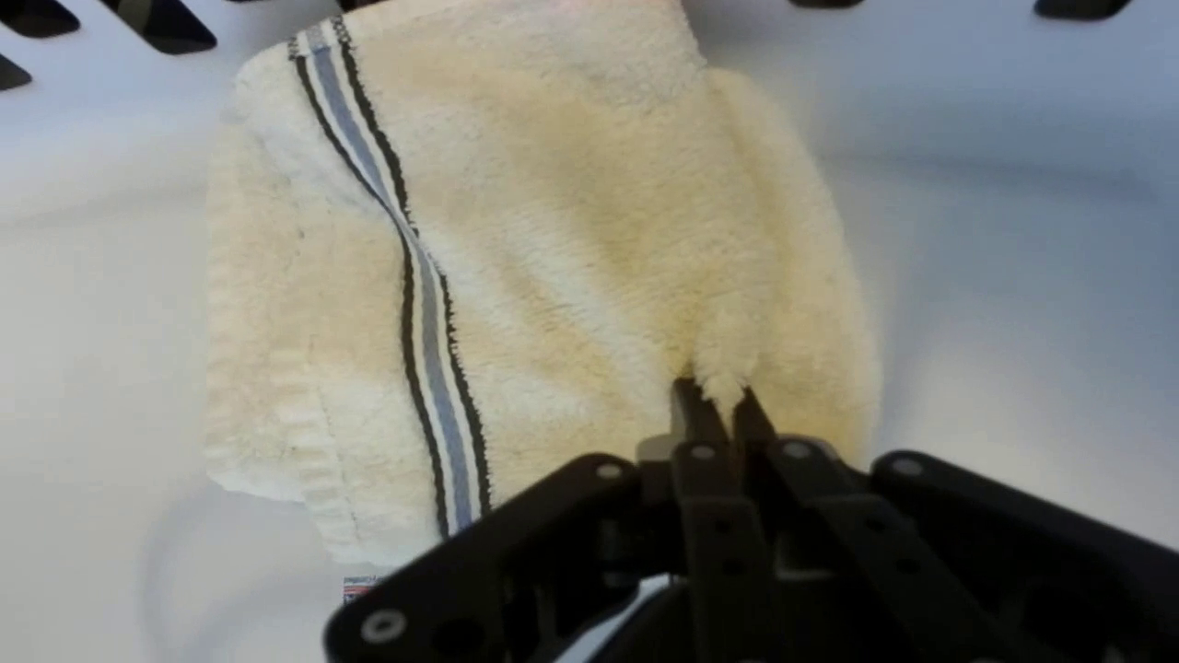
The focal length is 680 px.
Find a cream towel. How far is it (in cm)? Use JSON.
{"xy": [570, 229], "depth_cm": 17.1}
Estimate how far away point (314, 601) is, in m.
0.209
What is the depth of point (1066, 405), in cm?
18.8
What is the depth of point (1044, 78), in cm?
18.9
